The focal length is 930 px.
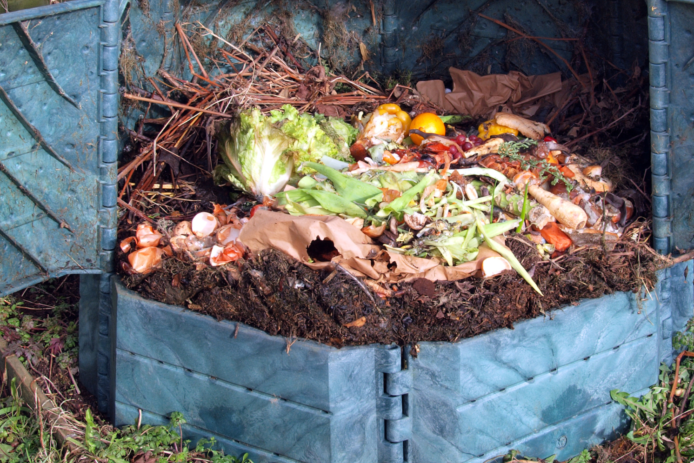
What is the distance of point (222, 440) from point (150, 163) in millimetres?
1304

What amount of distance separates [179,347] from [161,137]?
1.11m

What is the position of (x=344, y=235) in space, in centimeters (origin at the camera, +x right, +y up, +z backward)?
(-1, -1, -336)

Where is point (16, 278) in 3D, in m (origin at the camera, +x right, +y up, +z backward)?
(-1.20, -0.17, -3.47)

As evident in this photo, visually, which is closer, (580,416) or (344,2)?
(580,416)

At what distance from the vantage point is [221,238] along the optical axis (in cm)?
357

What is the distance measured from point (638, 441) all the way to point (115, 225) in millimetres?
2196

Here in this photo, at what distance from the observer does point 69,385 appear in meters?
4.02

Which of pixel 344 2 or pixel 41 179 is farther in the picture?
pixel 344 2

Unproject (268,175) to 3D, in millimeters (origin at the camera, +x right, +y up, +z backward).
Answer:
(-322, 233, -3867)

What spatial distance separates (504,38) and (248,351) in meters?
2.40

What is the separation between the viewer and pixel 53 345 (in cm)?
415

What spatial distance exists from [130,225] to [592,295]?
6.07ft

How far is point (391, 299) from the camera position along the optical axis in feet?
10.6

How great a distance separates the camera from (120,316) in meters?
3.57

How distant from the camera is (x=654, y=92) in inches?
136

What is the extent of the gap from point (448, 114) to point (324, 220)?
4.98ft

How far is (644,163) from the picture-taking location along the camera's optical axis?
3.98m

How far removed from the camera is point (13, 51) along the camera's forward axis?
315 cm

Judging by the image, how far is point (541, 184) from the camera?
377cm

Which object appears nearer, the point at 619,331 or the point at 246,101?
the point at 619,331
